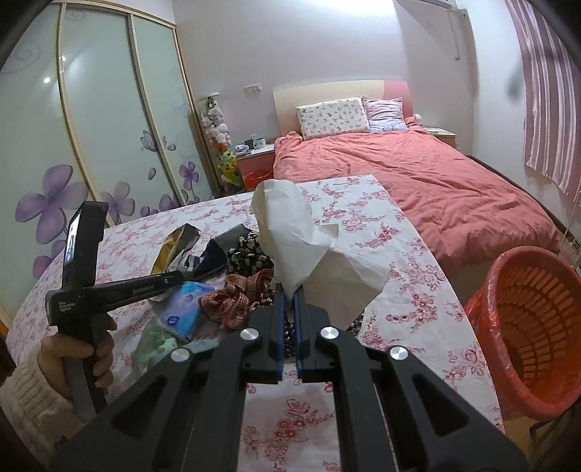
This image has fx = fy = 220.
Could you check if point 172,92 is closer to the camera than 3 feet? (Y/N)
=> N
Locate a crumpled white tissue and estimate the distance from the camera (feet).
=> 298,236, 0.4 feet
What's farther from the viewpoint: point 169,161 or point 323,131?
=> point 323,131
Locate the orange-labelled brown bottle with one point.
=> not found
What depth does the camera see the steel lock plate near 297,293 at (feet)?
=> not in view
